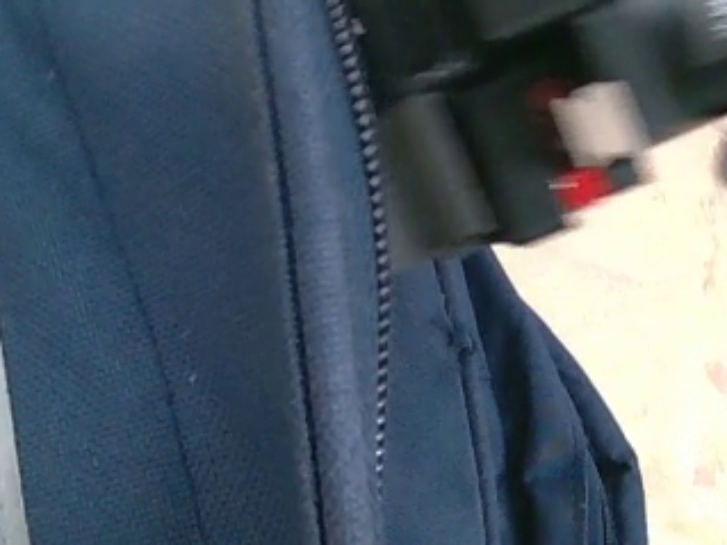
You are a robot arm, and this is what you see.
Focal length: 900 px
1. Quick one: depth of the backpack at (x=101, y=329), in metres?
approximately 0.145 metres
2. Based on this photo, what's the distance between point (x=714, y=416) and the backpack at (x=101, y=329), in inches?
approximately 11.7 inches
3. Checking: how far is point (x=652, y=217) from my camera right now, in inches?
approximately 16.7 inches
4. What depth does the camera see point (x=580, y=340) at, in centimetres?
approximately 36.0 centimetres
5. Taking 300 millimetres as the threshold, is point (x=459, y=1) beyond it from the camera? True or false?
false
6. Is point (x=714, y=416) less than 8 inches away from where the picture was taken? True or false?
false
